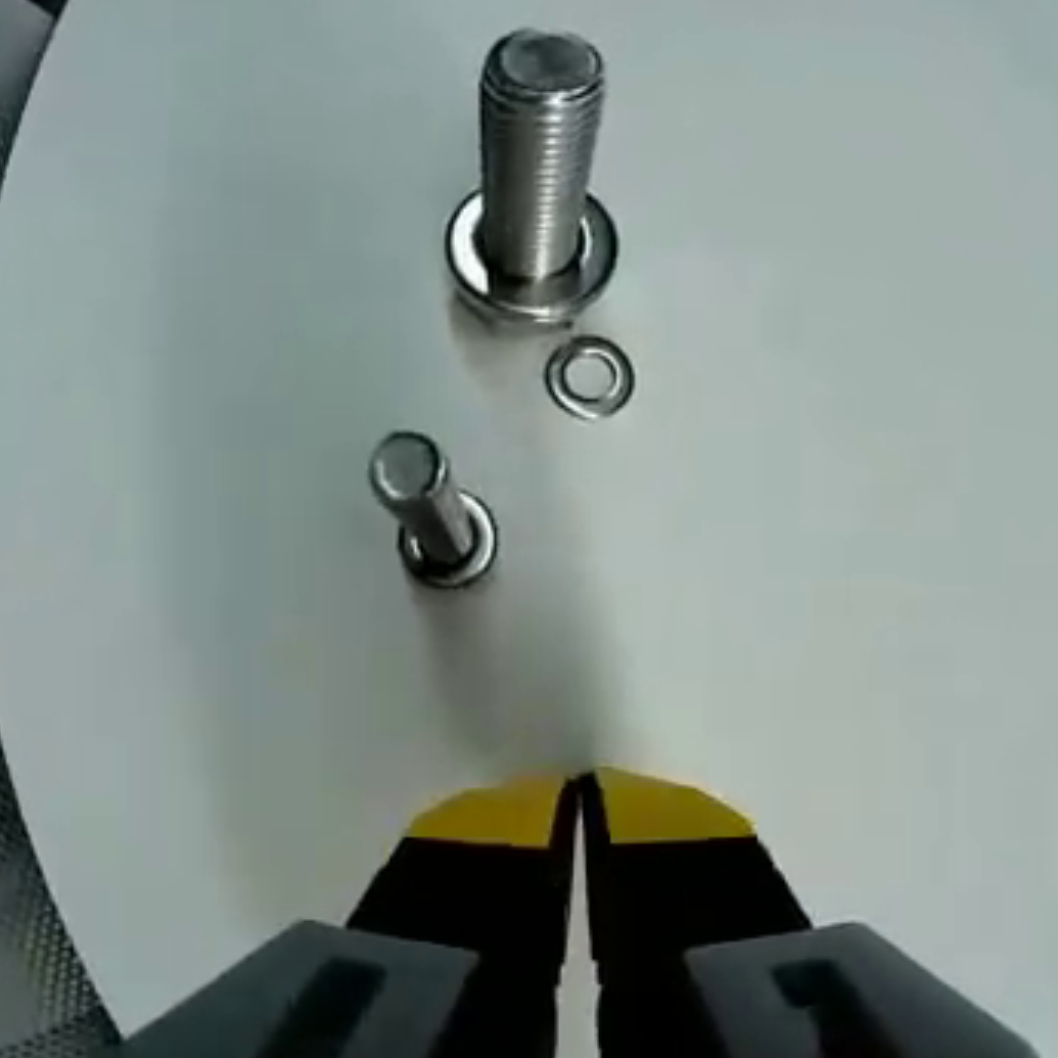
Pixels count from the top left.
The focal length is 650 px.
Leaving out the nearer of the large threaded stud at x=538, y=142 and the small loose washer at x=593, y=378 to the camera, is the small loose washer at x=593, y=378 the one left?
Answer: yes
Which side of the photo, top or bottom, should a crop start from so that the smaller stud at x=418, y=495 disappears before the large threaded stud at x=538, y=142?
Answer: bottom
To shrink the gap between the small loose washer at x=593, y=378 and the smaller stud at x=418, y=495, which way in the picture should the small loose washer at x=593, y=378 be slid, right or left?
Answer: left
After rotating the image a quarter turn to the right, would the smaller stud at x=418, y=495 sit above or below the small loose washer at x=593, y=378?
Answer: above
